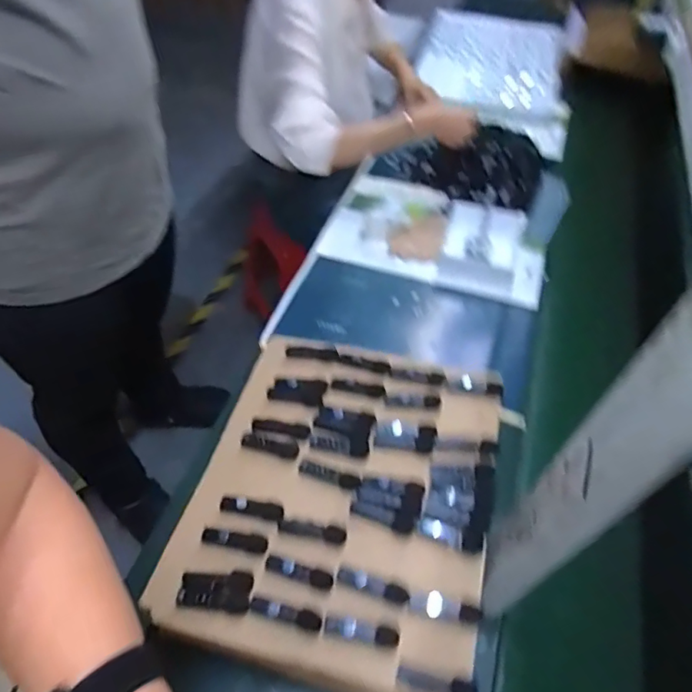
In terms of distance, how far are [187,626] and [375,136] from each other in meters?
0.797

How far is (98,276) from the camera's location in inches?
30.23

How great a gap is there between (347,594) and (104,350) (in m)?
0.722

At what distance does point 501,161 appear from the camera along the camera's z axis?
3.453 ft

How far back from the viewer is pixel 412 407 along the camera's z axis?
60.4 cm

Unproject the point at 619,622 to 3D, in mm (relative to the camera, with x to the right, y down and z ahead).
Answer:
(321, 324, 622)

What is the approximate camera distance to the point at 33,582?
0.973 ft

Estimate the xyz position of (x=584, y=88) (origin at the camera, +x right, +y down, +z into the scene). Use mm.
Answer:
(573, -619, 1273)

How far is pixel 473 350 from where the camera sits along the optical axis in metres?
0.904

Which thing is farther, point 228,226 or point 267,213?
point 228,226

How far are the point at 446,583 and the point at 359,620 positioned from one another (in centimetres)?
8.5

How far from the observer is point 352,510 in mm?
525

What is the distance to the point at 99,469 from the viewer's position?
115.2 centimetres

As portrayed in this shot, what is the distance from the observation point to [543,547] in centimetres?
42.8

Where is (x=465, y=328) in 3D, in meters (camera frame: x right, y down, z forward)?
(0.206, -0.030, 0.913)

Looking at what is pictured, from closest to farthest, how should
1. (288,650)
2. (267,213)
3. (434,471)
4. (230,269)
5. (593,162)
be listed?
(288,650) < (434,471) < (593,162) < (267,213) < (230,269)

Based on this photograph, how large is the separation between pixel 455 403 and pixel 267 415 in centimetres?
21.4

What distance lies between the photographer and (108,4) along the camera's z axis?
1.892ft

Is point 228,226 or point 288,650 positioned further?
point 228,226

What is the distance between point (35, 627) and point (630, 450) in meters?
0.352

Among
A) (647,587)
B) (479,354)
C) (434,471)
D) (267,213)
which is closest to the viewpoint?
(434,471)

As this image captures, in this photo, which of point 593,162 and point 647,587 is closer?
point 647,587

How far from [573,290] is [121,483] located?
109.0 centimetres
